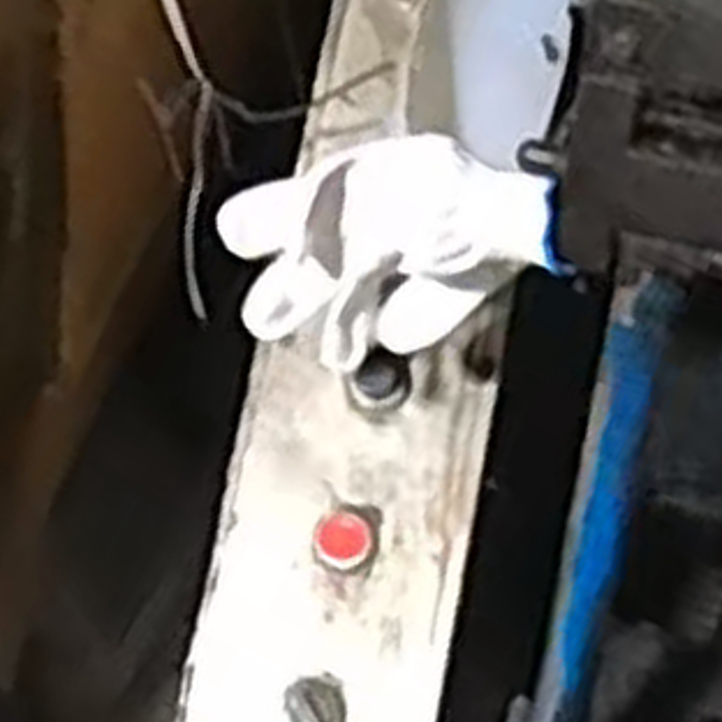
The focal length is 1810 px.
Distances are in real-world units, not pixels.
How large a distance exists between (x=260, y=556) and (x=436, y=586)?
93mm

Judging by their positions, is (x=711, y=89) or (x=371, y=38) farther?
(x=371, y=38)

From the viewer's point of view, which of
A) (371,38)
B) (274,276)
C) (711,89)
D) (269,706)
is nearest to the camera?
(711,89)

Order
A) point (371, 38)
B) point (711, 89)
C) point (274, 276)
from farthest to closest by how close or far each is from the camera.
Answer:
point (371, 38), point (274, 276), point (711, 89)

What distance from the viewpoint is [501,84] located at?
3.115ft

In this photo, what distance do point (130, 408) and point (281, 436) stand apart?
52.2 cm

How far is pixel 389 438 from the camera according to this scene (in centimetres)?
95.8

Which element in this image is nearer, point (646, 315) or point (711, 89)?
point (711, 89)

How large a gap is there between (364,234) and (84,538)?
0.716 meters

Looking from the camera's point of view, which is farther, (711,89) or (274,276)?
(274,276)

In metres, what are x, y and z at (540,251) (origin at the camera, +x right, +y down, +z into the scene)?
(0.078, -0.048, 0.790)

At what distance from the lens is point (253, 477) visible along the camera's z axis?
37.64 inches

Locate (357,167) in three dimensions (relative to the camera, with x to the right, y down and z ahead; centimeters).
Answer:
(-0.2, -8.6, 80.4)

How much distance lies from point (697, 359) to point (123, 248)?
1.360ft

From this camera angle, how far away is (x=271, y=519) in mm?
949

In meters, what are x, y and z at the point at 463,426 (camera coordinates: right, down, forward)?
(0.055, 0.035, 0.964)

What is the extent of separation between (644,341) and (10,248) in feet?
1.217

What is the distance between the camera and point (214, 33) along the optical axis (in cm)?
155.0

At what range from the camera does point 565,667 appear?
0.955 m

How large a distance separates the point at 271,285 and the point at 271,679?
0.743ft

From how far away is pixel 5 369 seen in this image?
1.048 metres

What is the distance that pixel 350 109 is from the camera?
99.8cm

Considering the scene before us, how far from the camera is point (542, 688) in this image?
96.8 cm
